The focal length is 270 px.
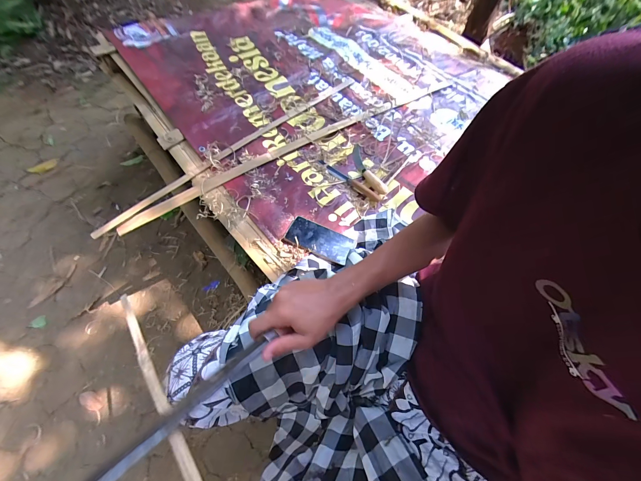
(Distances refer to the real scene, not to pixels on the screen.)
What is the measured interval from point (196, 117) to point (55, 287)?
2.821 ft

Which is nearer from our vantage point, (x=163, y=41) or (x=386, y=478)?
(x=386, y=478)

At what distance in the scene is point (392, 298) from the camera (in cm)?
42.5

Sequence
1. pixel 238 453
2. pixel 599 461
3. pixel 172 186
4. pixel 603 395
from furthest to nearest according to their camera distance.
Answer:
pixel 238 453, pixel 172 186, pixel 599 461, pixel 603 395

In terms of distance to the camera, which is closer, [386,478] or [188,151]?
[386,478]

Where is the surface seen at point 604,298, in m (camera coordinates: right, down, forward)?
(0.182, 0.037, 0.174)

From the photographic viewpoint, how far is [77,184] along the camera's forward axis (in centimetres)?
127.4

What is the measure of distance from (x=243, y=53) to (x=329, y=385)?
1165mm

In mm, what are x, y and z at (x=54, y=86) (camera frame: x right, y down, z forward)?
(-1595, -924, 1629)

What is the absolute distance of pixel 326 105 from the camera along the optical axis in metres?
0.909

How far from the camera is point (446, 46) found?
3.716 ft

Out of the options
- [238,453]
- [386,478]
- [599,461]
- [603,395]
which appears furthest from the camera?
[238,453]

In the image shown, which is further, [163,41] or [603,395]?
[163,41]

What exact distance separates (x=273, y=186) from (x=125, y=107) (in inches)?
56.50

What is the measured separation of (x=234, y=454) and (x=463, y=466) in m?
0.750

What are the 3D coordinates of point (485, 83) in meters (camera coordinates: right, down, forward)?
(0.596, -0.565, 0.981)

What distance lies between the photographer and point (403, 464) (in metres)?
0.372

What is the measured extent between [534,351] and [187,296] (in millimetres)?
1048

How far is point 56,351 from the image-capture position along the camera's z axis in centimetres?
92.9

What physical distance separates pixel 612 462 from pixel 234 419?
41.6cm

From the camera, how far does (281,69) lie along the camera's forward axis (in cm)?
101.2

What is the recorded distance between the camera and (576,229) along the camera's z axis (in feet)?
0.596

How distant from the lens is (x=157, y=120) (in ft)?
2.761
